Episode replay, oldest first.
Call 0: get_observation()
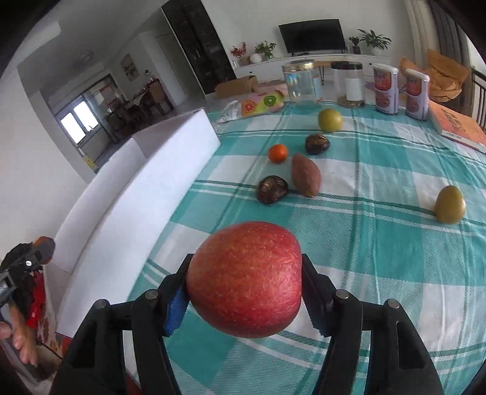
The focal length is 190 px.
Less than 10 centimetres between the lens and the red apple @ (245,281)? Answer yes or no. yes
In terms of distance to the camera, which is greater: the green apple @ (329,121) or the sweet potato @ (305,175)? the green apple
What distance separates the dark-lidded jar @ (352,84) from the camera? 31.3 centimetres
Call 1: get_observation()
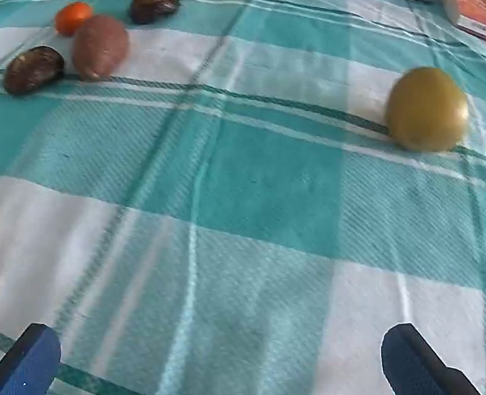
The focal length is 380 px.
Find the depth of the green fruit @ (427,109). 17.8 centimetres
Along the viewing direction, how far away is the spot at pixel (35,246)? 15.2 centimetres
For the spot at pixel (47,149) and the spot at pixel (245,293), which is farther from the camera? the spot at pixel (47,149)
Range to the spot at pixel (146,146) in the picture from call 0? 49.1 centimetres
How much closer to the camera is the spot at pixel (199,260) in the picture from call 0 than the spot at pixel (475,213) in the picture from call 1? 9.5 centimetres
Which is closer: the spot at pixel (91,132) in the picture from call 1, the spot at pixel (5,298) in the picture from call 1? the spot at pixel (5,298) in the picture from call 1
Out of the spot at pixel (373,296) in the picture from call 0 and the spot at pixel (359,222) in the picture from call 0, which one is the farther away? the spot at pixel (359,222) in the picture from call 0
